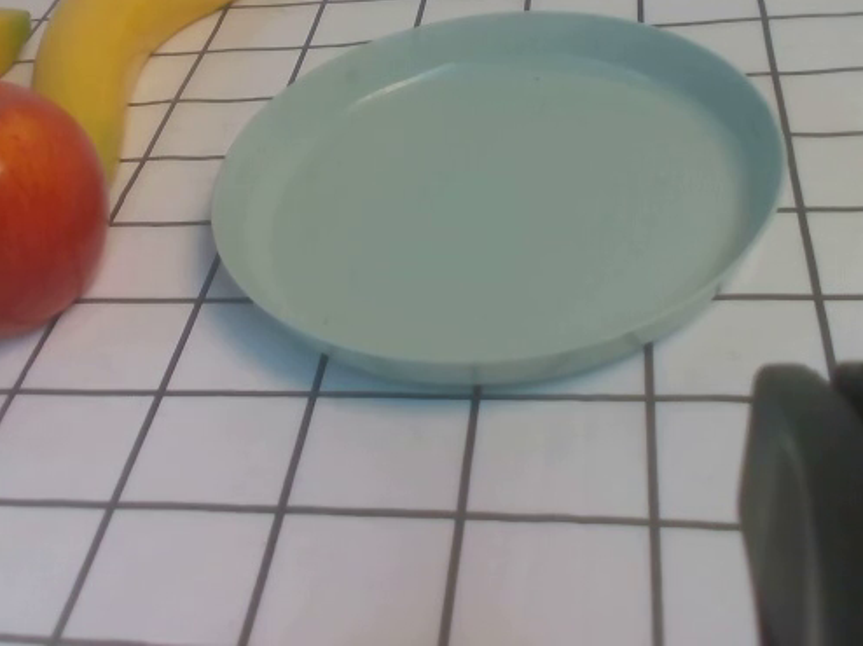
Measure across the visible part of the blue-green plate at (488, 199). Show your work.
True size ~ 18.7 cm
Edge pixels: (213, 227), (783, 170)
Size in the image = sqrt((783 - 213)**2 + (227 - 170)**2) = 573 px
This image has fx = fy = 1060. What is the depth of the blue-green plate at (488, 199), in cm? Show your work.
Depth = focal length * true size / size in the image = 1060 * 18.7 / 573 = 34.6 cm
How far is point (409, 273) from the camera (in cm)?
34.5
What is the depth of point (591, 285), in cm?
32.9
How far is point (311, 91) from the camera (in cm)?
41.1
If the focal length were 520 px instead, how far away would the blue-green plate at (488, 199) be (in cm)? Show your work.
Depth = focal length * true size / size in the image = 520 * 18.7 / 573 = 17.0 cm
